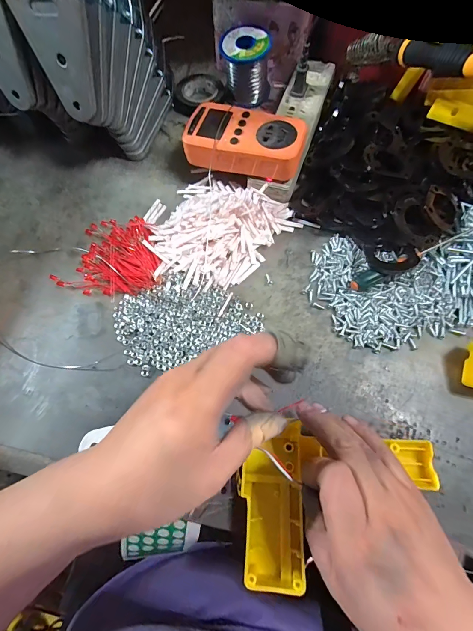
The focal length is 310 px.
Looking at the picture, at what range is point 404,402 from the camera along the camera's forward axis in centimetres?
28.9

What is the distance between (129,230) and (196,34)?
1.328 ft

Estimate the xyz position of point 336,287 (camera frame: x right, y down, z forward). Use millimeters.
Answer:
(106, -30, 328)

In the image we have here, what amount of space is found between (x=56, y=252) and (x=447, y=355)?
0.43 meters

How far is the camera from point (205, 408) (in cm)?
15.5

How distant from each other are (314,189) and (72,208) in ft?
0.96

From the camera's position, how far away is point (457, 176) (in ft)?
1.12

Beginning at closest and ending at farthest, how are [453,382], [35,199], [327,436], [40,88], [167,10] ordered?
1. [327,436]
2. [453,382]
3. [40,88]
4. [35,199]
5. [167,10]

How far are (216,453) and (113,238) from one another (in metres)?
0.28

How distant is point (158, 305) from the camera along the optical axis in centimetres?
32.6

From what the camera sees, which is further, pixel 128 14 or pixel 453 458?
pixel 128 14

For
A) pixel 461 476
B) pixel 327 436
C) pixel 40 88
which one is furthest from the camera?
pixel 40 88

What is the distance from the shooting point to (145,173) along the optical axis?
1.302 ft

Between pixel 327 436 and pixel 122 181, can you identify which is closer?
pixel 327 436

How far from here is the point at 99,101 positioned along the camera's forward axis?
314 millimetres

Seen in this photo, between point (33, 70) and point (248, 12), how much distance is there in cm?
27.0

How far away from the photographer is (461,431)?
0.911 feet

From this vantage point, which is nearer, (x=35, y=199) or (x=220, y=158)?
(x=220, y=158)

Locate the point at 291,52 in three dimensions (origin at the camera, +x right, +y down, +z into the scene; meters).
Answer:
(0.074, -0.350, 0.412)

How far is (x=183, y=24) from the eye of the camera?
19.55 inches

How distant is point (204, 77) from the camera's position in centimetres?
43.3

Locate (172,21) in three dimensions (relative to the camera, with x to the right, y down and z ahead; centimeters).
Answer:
(-10.1, -46.2, 48.7)

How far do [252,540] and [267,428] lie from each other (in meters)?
0.12
